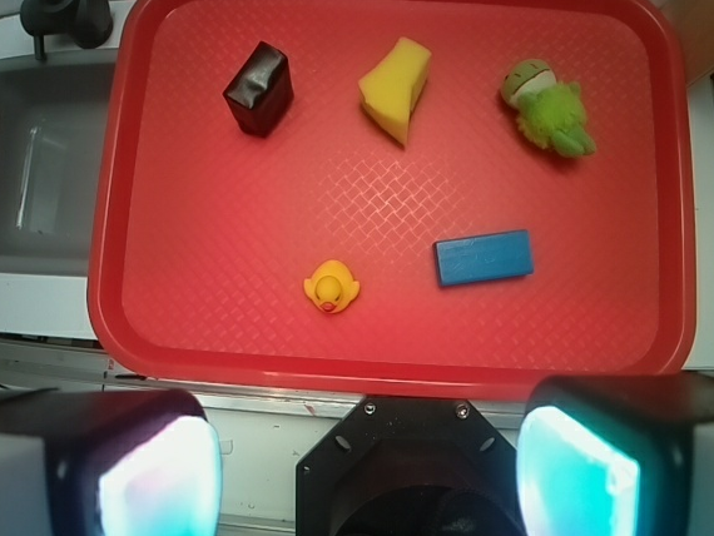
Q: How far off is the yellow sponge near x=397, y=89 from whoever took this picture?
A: 26.6 centimeters
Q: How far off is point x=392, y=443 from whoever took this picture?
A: 25.6 centimeters
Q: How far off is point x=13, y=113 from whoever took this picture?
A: 31.2 centimeters
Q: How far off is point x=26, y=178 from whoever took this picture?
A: 30.7 centimeters
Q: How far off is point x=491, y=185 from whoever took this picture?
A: 28.8 centimeters
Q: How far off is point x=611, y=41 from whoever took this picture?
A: 29.6 centimeters
